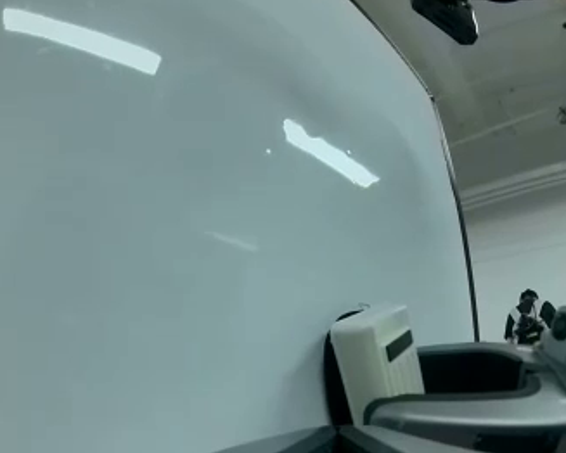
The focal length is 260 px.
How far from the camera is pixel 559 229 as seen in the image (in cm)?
173.4

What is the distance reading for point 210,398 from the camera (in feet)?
0.342

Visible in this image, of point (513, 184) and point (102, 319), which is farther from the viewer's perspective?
point (513, 184)

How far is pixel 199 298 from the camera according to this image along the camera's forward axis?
0.397 ft

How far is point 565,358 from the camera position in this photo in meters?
0.085

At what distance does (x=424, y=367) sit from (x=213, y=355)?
0.486ft

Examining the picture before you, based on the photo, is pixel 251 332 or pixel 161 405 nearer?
pixel 161 405

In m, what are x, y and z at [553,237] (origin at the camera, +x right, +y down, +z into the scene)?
(2.550, -0.054, 1.761)

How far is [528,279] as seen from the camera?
181.7 centimetres

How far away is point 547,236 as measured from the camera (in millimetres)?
1802

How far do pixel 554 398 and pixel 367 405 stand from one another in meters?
0.100

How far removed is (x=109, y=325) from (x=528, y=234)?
120.41 inches

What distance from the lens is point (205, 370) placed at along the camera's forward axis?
10.8 cm

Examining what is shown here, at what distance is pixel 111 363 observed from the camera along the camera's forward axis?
89 millimetres

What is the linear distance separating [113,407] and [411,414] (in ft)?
0.432

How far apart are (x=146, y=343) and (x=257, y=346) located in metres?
0.055

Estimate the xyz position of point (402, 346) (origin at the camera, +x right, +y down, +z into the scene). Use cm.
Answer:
(6.9, 6.8, 12.9)

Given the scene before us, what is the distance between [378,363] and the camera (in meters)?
0.114

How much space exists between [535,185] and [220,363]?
3.183 m

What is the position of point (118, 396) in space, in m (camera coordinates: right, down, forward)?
(-0.070, 0.064, 0.085)
